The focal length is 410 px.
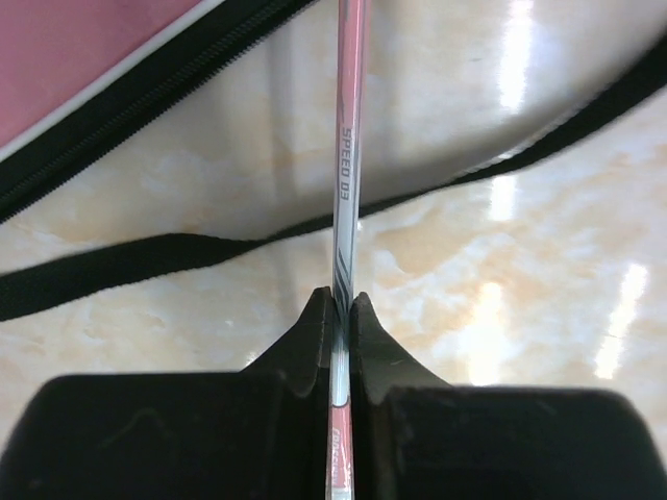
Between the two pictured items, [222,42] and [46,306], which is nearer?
[222,42]

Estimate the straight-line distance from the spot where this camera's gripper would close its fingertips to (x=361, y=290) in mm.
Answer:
31

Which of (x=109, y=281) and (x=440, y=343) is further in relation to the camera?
(x=440, y=343)

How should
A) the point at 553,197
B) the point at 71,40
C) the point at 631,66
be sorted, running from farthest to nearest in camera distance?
the point at 553,197 > the point at 631,66 > the point at 71,40

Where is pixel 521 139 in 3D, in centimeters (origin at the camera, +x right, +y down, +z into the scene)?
(6.6, -4.0, 14.6)

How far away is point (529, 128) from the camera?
0.14 meters

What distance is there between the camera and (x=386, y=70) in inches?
5.16

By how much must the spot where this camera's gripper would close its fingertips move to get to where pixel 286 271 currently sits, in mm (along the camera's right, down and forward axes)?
(-23, -10, 22)

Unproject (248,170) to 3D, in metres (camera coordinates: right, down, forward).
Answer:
(-0.033, -0.029, 0.147)

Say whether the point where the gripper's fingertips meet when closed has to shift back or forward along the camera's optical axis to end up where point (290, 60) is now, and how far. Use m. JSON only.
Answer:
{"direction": "back", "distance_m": 0.021}

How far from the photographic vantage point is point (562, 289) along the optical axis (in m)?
0.18

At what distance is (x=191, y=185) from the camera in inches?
5.84

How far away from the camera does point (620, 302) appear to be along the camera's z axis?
0.19 metres

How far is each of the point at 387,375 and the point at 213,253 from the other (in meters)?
0.11

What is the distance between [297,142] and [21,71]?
0.08 m

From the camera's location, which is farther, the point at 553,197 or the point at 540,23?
the point at 553,197

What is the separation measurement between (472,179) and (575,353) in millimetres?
122

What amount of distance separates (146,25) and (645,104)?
0.16 metres

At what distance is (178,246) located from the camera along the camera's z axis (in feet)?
0.53

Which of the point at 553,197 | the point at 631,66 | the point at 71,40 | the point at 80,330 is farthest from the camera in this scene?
the point at 80,330

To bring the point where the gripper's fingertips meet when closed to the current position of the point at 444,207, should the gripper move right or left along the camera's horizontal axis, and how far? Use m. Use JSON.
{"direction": "right", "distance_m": 0.040}

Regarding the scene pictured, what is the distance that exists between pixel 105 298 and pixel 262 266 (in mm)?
70

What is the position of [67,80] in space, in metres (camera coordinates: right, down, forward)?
(-0.076, -0.047, 0.112)

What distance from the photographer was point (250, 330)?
0.19 metres

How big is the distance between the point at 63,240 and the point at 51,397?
0.494 feet

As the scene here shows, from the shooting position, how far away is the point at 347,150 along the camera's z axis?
4.13 inches

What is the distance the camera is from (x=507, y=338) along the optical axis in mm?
200
